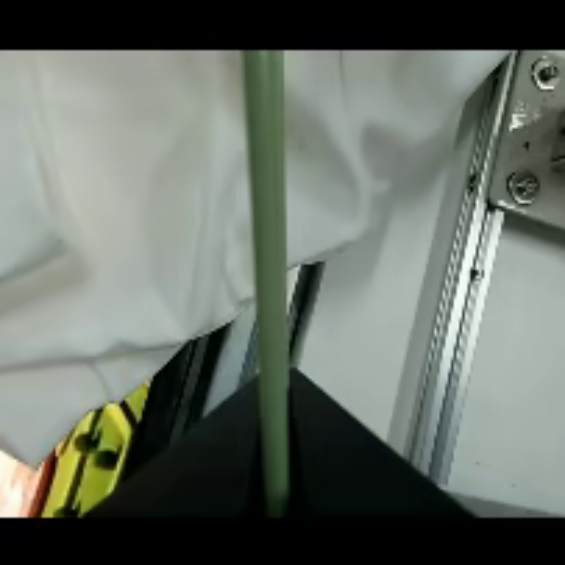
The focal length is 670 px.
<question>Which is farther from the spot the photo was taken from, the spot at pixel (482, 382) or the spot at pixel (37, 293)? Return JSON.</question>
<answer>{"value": "spot at pixel (482, 382)"}</answer>
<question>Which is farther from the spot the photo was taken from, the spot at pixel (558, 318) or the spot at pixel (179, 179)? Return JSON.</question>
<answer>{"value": "spot at pixel (558, 318)"}</answer>
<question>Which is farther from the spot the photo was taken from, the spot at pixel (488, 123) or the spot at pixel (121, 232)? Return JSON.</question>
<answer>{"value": "spot at pixel (488, 123)"}</answer>
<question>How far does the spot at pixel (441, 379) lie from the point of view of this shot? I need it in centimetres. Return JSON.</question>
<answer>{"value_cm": 36.6}</answer>
